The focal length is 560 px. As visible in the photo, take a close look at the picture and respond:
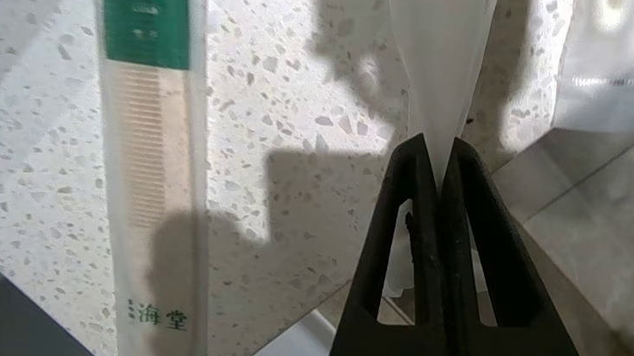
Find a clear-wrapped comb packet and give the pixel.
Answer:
[151, 147]

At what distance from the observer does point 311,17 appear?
0.17 m

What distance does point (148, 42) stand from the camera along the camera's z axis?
18.5 centimetres

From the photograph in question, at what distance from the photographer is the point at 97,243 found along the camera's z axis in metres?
0.23

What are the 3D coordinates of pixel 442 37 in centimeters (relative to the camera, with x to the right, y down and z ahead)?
(2.6, -2.9, 11.3)

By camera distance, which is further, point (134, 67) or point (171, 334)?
point (171, 334)

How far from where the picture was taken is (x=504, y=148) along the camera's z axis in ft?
0.57

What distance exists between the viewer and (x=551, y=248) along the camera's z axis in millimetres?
1058

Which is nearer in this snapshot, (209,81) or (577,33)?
(577,33)

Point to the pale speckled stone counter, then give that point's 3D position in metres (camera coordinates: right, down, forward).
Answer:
(283, 79), at (-0.010, -0.031, 0.182)

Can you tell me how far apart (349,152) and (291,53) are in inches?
1.44

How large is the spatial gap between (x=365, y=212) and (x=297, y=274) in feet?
0.12

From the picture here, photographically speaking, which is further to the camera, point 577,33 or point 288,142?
point 288,142

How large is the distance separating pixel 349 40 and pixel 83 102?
3.79 inches

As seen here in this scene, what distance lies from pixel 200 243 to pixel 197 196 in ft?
0.06

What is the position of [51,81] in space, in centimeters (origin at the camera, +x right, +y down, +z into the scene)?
(-8.9, -3.3, 20.4)

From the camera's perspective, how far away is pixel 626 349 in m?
1.12

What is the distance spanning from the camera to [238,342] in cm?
22.6

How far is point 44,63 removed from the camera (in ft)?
0.66
